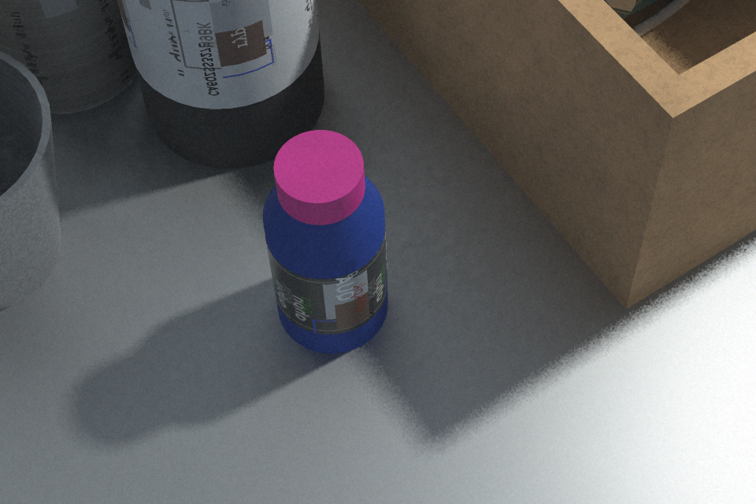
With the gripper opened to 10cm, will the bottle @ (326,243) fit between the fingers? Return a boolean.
True

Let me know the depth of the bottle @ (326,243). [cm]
48.1

